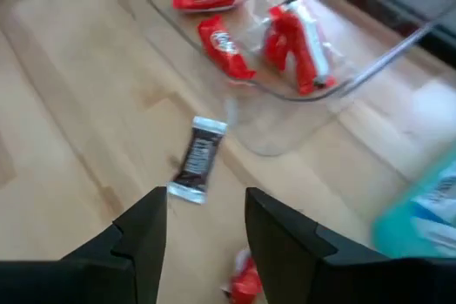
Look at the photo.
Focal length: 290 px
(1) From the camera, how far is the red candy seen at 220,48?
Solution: Around 28.4 centimeters.
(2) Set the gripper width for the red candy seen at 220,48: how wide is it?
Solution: Around 2.7 centimeters.
